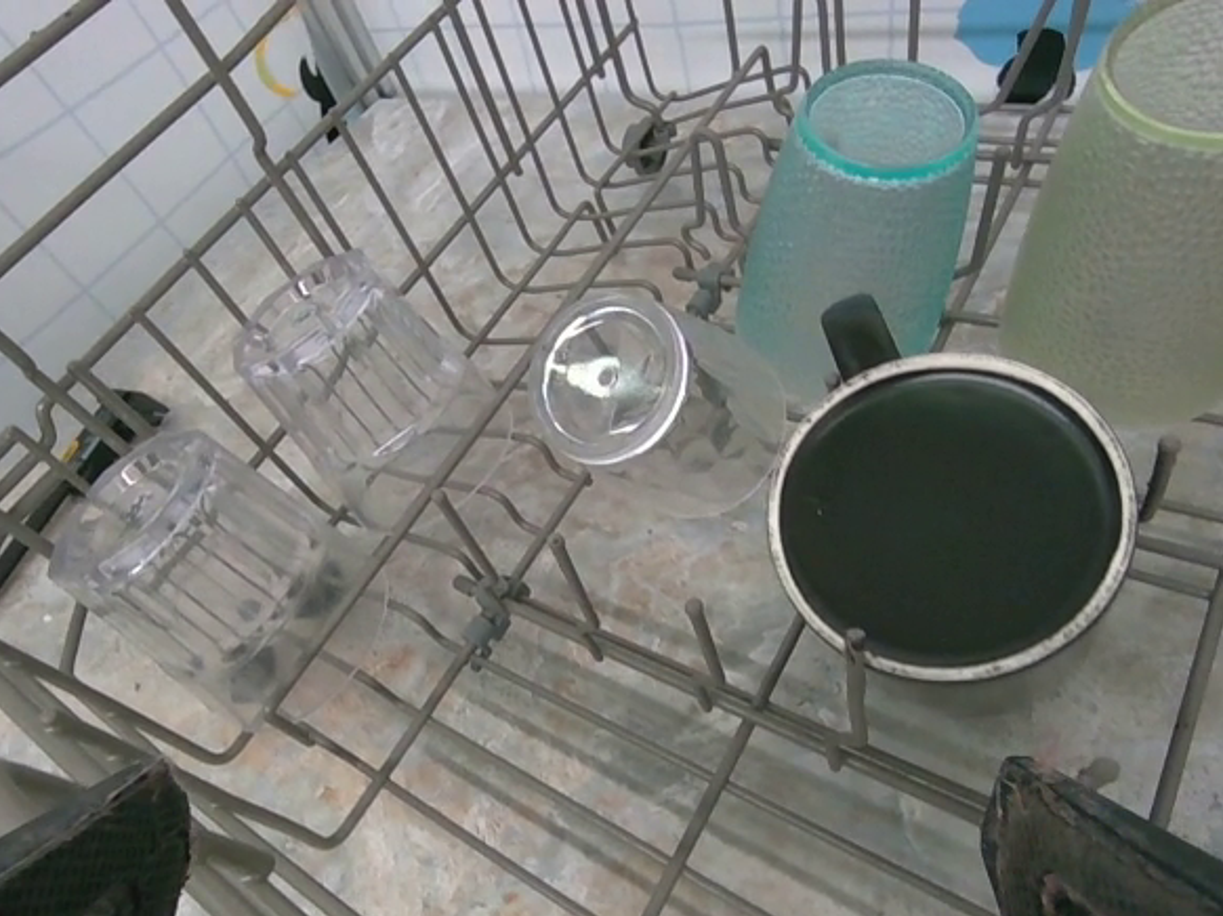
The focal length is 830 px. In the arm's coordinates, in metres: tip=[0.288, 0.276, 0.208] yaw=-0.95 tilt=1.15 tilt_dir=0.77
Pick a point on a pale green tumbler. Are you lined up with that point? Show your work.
Pale green tumbler: pixel (1148, 211)
Going straight down, the gripper lands: below the image
Error right in the image ≈ 0.132 m
Error up in the image ≈ 0.159 m
Image right, in the arm's axes = (cos(yaw), sin(yaw)) = (cos(-0.95), sin(-0.95)) = (0.582, -0.813)
Image up, in the arm's axes = (-sin(yaw), cos(yaw)) = (0.813, 0.582)
Move = error right * image right + error up * image up = 0.132 * (0.582, -0.813) + 0.159 * (0.813, 0.582) = (0.206, -0.015) m
Target = tip + move = (0.288, 0.276) + (0.206, -0.015) = (0.494, 0.261) m
Length of the move = sqrt(0.206^2 + (-0.015)^2) = 0.207 m
Lined up (within 0.02 m)? 0.207 >= 0.02, so no
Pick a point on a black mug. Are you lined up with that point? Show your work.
Black mug: pixel (952, 515)
Going straight down, the gripper lands: below the image
Error right in the image ≈ 0.064 m
Error up in the image ≈ 0.084 m
Image right, in the arm's axes = (cos(yaw), sin(yaw)) = (cos(-0.95), sin(-0.95)) = (0.582, -0.813)
Image up, in the arm's axes = (-sin(yaw), cos(yaw)) = (0.813, 0.582)
Move = error right * image right + error up * image up = 0.064 * (0.582, -0.813) + 0.084 * (0.813, 0.582) = (0.106, -0.003) m
Target = tip + move = (0.288, 0.276) + (0.106, -0.003) = (0.394, 0.273) m
Length of the move = sqrt(0.106^2 + (-0.003)^2) = 0.106 m
Lined up (within 0.02 m)? 0.106 >= 0.02, so no
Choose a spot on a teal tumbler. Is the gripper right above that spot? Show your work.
Teal tumbler: pixel (864, 190)
Going straight down, the gripper lands: below the image
Error right in the image ≈ 0.068 m
Error up in the image ≈ 0.192 m
Image right, in the arm's axes = (cos(yaw), sin(yaw)) = (cos(-0.95), sin(-0.95)) = (0.582, -0.813)
Image up, in the arm's axes = (-sin(yaw), cos(yaw)) = (0.813, 0.582)
Move = error right * image right + error up * image up = 0.068 * (0.582, -0.813) + 0.192 * (0.813, 0.582) = (0.196, 0.056) m
Target = tip + move = (0.288, 0.276) + (0.196, 0.056) = (0.484, 0.332) m
Length of the move = sqrt(0.196^2 + 0.056^2) = 0.204 m
Lined up (within 0.02 m)? 0.204 >= 0.02, so no
